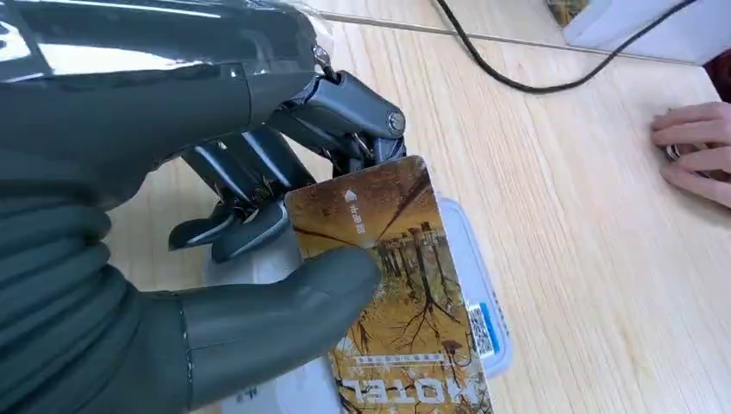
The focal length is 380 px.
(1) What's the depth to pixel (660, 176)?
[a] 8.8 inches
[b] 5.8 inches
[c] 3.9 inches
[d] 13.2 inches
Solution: [d] 13.2 inches
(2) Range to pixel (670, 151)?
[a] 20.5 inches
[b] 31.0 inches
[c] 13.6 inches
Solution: [c] 13.6 inches
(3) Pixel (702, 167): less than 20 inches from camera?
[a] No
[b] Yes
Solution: [b] Yes
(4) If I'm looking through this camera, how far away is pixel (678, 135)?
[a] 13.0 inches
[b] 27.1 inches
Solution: [a] 13.0 inches
